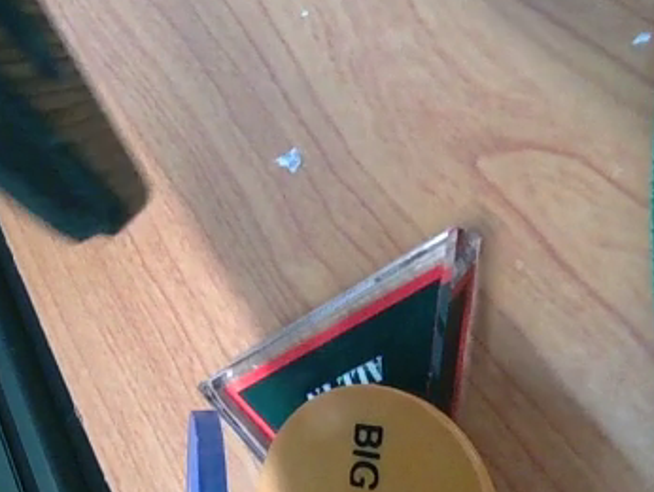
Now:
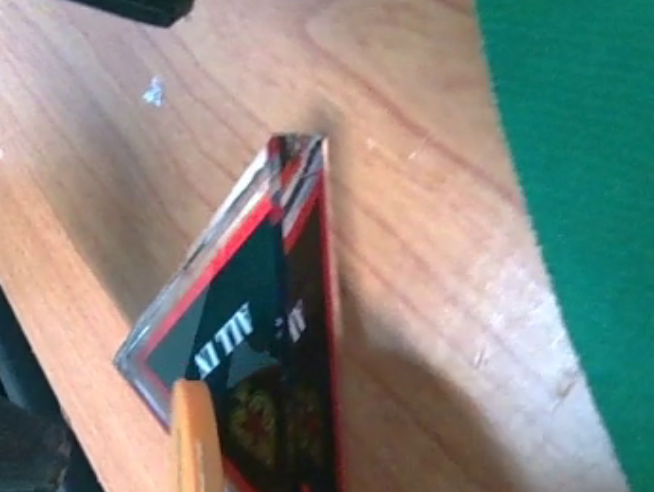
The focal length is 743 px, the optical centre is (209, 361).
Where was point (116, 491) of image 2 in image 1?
out of view
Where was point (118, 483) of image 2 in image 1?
[132, 486]
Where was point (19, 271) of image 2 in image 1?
[54, 267]
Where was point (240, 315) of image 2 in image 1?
[360, 368]
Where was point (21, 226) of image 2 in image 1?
hidden
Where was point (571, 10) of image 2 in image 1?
out of view
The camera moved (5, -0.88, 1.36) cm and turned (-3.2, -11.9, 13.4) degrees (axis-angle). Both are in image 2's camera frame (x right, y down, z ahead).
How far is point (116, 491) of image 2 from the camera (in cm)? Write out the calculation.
In image 1: out of view, so can't triangulate
Estimated depth: about 18.5 cm
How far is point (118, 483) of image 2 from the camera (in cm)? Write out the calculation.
In image 1: (132, 486)
Lens distortion: small
Without the rotation = (132, 486) rotated by (3.2, 11.9, -13.4) degrees = (312, 441)
Parallax in x = 312 - 118 = 194 px
Pixels from centre = 312 - 209 = 103 px
Depth = (focal length * move right - pixels from centre * move ahead) / parallax = (743 * 5 - 103 * 1.36) / 194 = (3715 - 140.08) / 194 = 3574.92 / 194 = 18.4 cm
